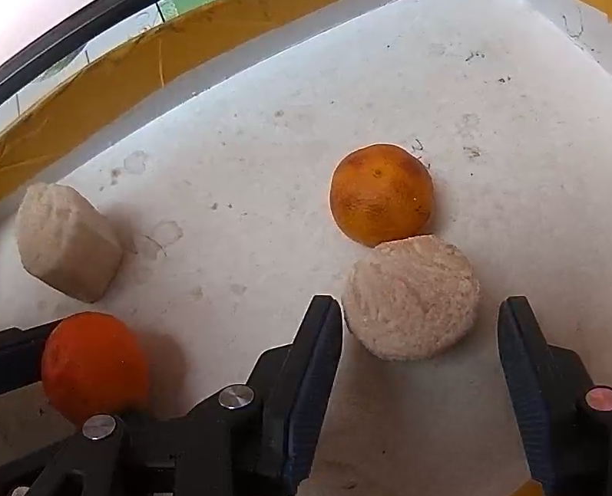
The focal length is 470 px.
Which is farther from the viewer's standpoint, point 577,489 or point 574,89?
point 574,89

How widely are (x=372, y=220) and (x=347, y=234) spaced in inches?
0.61

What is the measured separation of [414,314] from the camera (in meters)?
0.116

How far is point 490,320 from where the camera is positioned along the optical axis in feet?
0.447

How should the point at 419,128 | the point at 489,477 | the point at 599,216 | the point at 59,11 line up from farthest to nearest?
the point at 59,11 > the point at 419,128 > the point at 599,216 > the point at 489,477

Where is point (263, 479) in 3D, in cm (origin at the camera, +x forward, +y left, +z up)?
(7.3, 0.9, -3.9)

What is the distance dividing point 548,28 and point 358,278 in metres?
0.149

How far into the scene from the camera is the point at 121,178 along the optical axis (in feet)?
0.595

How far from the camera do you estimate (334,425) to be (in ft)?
0.440

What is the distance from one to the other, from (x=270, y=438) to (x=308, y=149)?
11.7cm

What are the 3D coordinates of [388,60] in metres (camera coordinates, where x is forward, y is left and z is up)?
(0.180, -0.032, 0.076)

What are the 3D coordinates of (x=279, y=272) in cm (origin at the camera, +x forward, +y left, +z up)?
(15.6, 0.9, -0.8)

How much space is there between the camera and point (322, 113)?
0.176 meters

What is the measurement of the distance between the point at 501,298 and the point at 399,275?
0.042 meters

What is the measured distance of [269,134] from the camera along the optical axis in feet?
0.579

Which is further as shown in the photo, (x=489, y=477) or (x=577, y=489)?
(x=489, y=477)

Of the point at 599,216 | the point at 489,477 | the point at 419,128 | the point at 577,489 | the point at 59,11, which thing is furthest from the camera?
the point at 59,11

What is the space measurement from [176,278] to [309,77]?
94 millimetres

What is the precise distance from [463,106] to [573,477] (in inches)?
5.56

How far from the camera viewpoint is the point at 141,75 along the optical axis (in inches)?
6.65

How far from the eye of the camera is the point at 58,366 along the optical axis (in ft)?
0.389

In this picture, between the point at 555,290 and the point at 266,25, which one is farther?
the point at 266,25

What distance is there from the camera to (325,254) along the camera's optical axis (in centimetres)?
15.5
